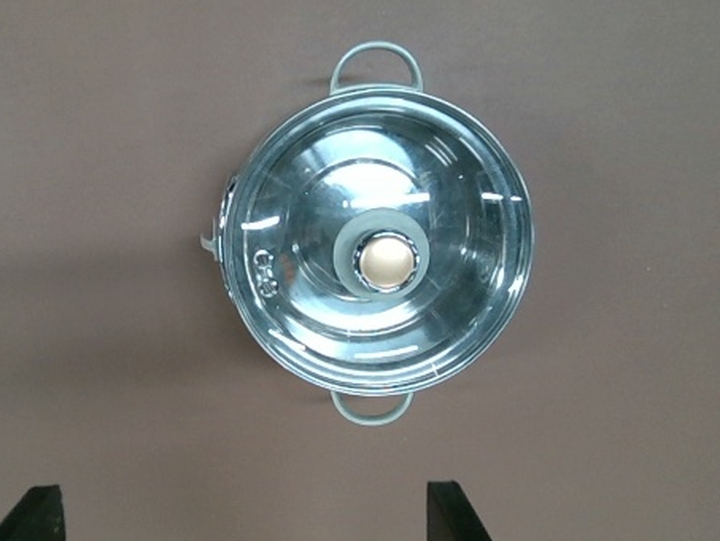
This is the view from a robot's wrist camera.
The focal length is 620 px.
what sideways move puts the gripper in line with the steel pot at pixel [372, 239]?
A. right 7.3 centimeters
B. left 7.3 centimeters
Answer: A
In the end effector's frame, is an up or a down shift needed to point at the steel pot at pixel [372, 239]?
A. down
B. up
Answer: B
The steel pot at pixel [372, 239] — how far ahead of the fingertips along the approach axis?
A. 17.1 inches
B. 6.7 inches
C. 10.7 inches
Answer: C
